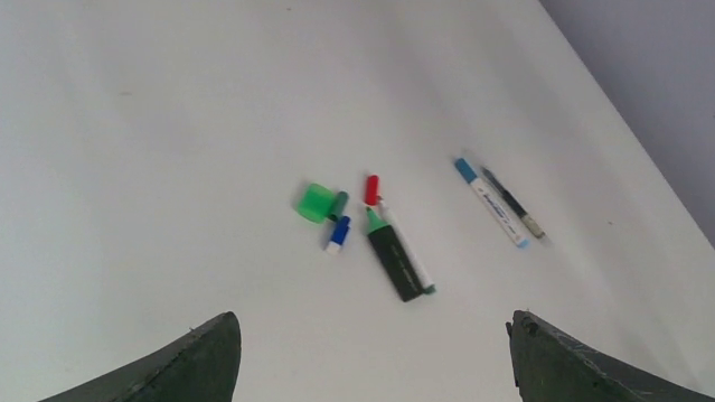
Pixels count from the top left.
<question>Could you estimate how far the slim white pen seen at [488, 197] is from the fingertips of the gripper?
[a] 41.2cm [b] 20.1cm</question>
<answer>[a]</answer>
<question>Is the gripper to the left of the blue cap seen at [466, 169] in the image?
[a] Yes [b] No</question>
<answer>[a]</answer>
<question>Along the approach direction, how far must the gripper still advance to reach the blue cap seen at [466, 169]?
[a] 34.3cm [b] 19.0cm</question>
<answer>[a]</answer>
